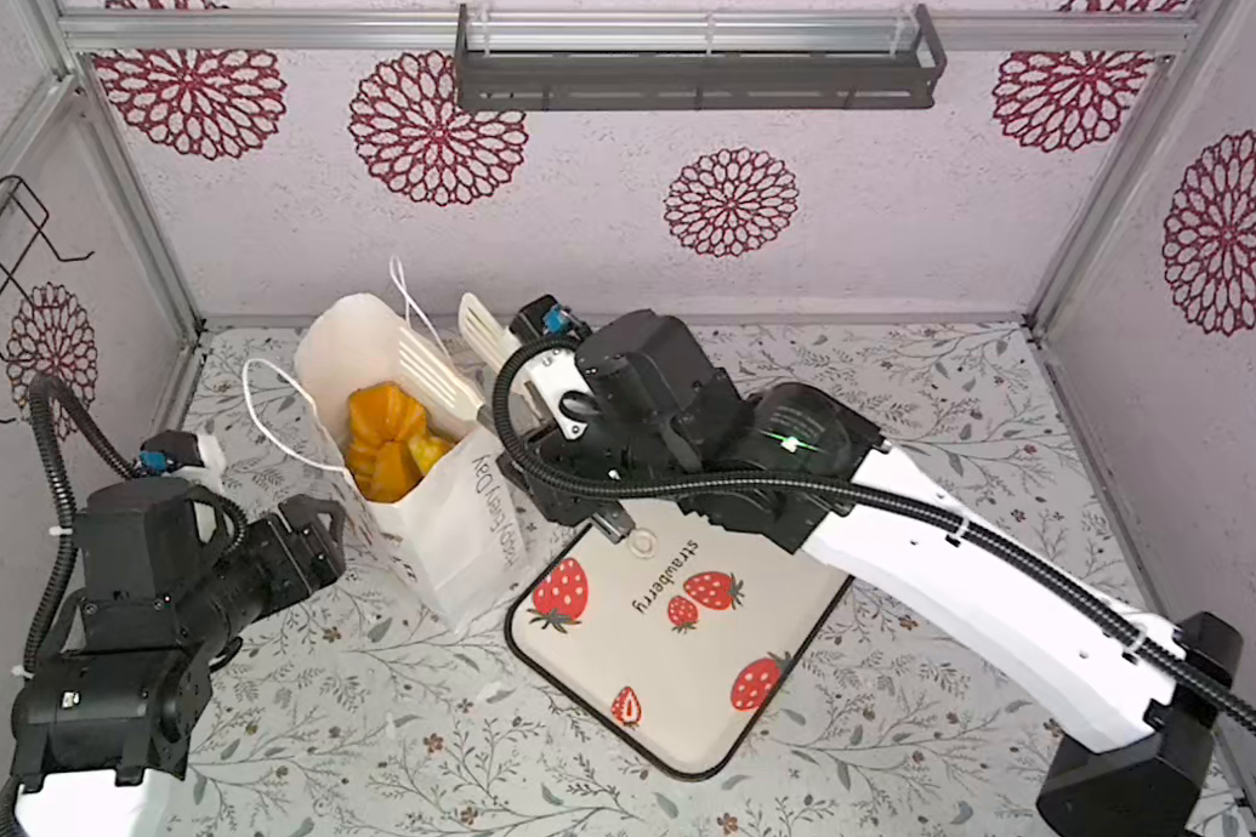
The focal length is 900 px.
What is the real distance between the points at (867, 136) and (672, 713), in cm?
69.9
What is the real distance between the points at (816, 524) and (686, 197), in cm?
75.2
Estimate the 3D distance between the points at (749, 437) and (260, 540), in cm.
34.9
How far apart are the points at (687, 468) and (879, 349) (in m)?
0.800
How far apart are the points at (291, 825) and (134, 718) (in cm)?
43.7
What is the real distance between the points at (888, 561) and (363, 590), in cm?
66.0
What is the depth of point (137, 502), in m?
0.516
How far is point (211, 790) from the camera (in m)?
0.853
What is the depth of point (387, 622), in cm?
96.4
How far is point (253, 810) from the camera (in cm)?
83.8
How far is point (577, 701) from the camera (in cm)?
89.4
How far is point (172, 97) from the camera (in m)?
1.021
